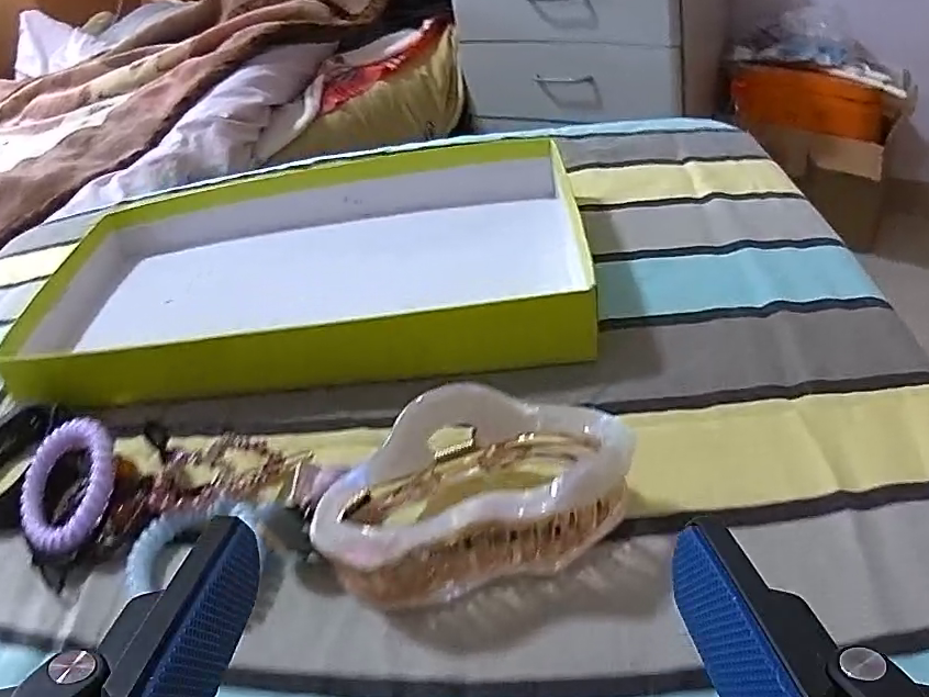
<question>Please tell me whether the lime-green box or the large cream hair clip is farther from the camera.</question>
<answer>the lime-green box</answer>
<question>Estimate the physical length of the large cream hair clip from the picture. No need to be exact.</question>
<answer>91 mm</answer>
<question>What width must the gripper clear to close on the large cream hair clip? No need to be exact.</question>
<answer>57 mm</answer>
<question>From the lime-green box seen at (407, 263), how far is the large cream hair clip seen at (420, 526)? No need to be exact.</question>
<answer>184 mm</answer>
